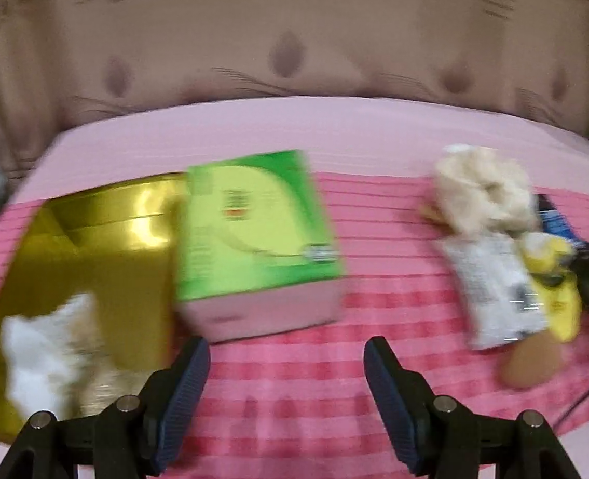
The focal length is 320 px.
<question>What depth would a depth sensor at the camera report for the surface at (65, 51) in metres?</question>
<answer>0.371</answer>
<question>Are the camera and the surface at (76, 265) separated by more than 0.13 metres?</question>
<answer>yes</answer>
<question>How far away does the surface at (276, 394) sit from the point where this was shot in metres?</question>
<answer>0.184</answer>
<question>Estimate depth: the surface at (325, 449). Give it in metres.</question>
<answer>0.158</answer>
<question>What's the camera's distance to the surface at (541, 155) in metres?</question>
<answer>0.386</answer>
